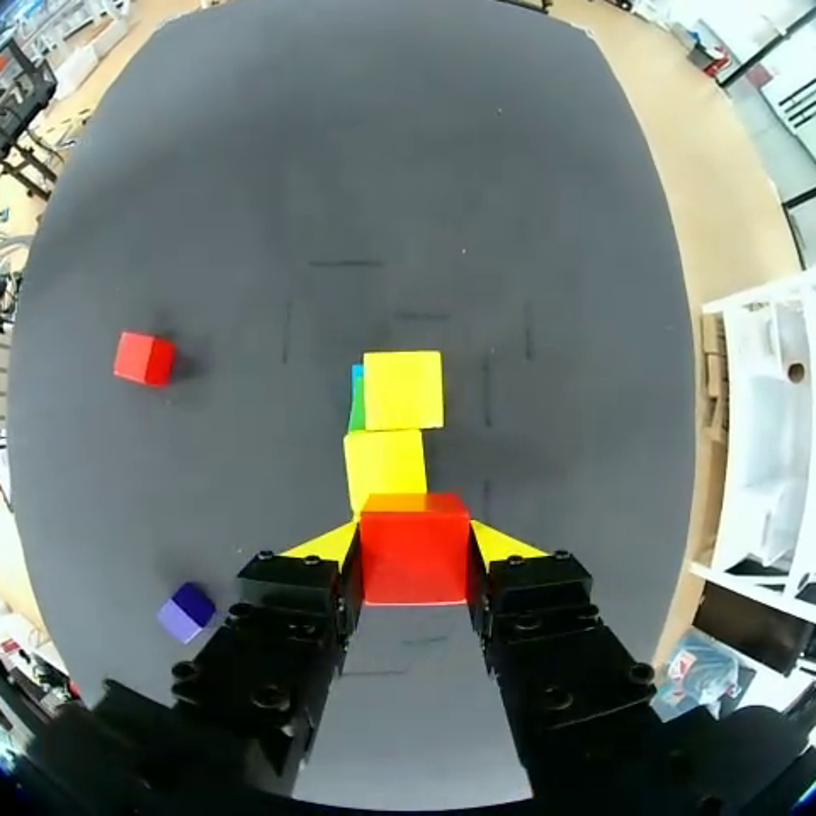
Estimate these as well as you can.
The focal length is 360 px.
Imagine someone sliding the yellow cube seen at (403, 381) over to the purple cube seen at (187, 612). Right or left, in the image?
left
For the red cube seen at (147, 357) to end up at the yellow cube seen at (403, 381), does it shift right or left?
right
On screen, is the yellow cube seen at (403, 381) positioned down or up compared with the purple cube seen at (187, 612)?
up
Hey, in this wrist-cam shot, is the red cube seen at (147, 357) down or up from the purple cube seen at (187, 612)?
up
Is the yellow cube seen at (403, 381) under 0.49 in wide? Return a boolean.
false
